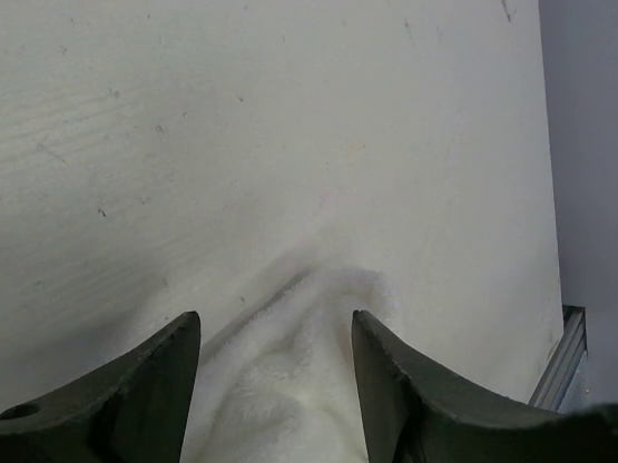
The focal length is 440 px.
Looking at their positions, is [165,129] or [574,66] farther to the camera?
[574,66]

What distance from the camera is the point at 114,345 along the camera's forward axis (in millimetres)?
161

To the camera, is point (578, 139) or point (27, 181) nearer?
point (27, 181)

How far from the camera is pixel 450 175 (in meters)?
0.342

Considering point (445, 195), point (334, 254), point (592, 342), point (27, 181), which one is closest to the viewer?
point (27, 181)

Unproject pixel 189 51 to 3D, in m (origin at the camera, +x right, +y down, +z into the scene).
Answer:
(-0.049, -0.074, 0.178)

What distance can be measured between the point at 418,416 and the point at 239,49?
17.4 centimetres

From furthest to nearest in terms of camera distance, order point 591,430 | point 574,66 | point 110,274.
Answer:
1. point 574,66
2. point 110,274
3. point 591,430

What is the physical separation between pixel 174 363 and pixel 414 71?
0.260 m

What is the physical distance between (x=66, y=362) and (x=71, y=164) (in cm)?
7.0

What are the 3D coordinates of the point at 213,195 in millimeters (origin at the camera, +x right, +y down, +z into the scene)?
(-42, -16, 189)

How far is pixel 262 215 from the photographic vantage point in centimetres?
21.0

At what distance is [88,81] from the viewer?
0.151m

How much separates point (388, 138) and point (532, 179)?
0.895 ft

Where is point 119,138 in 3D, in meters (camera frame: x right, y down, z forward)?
(-0.070, -0.034, 0.159)

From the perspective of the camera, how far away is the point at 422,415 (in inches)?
2.76

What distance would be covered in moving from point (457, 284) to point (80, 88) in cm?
30.5

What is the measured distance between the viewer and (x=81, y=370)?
0.153 meters

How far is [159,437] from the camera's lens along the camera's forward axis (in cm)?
9.7

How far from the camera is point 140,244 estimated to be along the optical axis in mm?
167

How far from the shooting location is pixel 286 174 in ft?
0.721

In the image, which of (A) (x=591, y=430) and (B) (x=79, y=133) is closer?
(A) (x=591, y=430)
